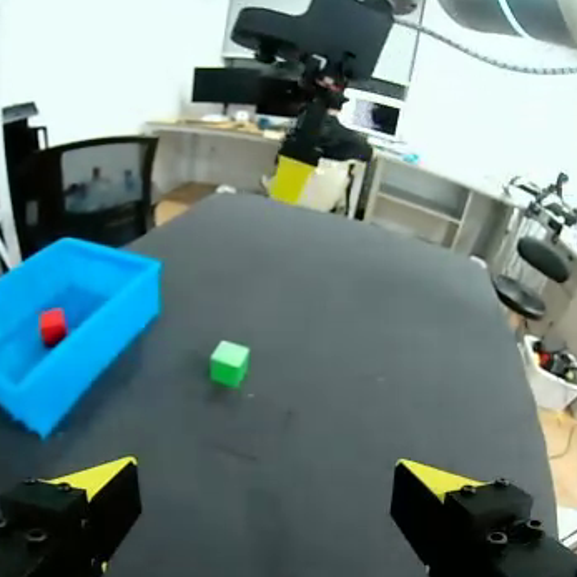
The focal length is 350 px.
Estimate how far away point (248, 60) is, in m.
2.58
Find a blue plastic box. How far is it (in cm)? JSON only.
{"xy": [105, 290], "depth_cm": 42.6}
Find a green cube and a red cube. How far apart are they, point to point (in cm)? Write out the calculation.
Green cube: at (230, 356), depth: about 34.2 cm
Red cube: at (54, 320), depth: about 33.9 cm
Offset across the image: about 20.4 cm
Depth offset = 34.2 - 33.9 = 0.3 cm
Total distance = sqrt(offset across the image^2 + depth offset^2) = sqrt(20.4^2 + 0.3^2) = 20.4 cm
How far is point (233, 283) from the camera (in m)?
0.51
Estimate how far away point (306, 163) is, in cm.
21.7
